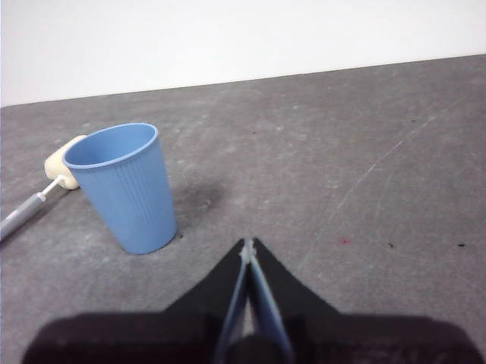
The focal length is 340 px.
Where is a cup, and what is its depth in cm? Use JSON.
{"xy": [130, 186], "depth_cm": 27.7}
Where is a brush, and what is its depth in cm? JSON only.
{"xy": [42, 197], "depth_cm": 41.8}
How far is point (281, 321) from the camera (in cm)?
7.6
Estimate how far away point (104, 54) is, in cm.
80.3
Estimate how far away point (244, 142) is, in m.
0.503
